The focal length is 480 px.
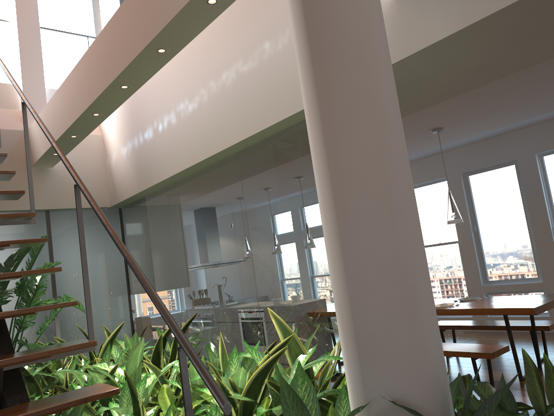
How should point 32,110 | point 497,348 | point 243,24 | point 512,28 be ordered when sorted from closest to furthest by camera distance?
point 512,28, point 32,110, point 243,24, point 497,348

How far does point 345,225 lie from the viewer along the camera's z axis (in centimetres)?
153

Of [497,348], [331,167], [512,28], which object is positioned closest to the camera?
[331,167]

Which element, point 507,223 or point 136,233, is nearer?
point 136,233

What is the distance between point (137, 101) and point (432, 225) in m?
5.09

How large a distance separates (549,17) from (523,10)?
198 mm

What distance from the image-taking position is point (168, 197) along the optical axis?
14.9 feet

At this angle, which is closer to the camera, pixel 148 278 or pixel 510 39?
pixel 510 39

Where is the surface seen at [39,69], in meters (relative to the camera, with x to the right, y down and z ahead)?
(-2.55, -1.49, 5.14)

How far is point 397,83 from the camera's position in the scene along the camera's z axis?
2645mm

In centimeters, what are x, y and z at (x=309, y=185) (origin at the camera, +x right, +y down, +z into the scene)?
(21, -14, 305)

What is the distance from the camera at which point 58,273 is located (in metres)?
4.93

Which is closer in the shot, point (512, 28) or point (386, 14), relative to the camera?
point (512, 28)

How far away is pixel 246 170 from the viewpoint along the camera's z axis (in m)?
3.56

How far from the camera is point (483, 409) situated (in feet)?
4.40

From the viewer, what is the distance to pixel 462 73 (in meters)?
2.63

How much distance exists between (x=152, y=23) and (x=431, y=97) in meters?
1.72

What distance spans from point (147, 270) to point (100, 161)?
1.37 metres

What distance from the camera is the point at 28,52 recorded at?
5.10 meters

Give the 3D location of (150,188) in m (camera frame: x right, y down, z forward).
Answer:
(-1.21, -0.18, 4.58)

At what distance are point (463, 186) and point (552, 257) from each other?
156 centimetres

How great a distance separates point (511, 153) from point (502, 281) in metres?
1.81

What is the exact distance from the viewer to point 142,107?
15.0ft
